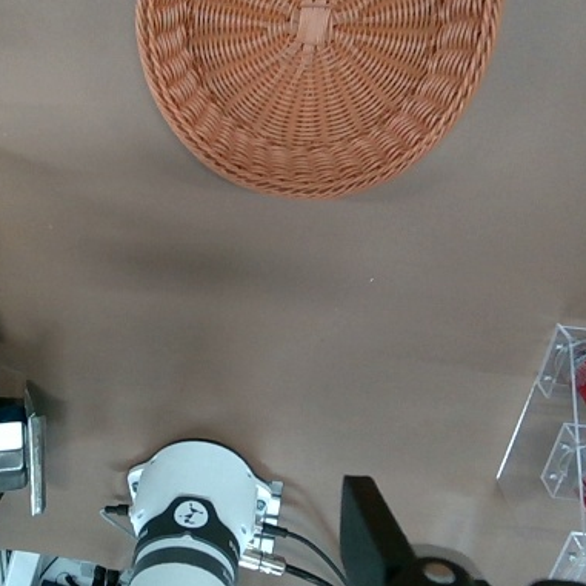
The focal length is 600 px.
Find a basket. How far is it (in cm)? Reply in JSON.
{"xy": [314, 51], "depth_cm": 52.8}
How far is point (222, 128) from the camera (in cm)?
55.4
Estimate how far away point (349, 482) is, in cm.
14.2
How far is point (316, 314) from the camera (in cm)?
66.1
